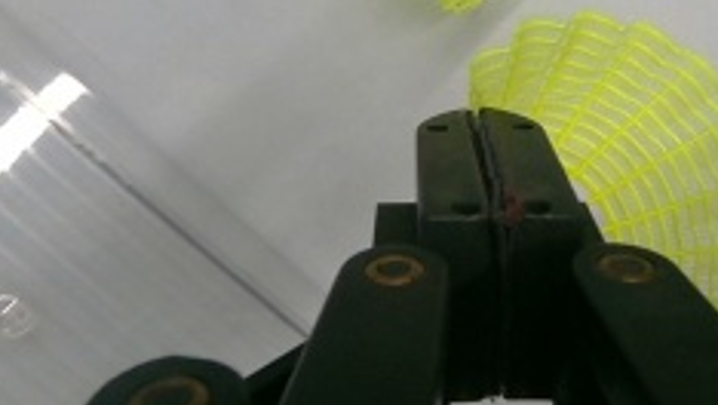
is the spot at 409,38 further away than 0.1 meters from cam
Yes
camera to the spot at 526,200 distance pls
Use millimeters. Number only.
90
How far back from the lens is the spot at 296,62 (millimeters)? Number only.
241
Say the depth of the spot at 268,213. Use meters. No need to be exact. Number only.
0.24
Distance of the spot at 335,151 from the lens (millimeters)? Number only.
242
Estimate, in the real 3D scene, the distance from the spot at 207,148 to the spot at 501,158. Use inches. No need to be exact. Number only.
6
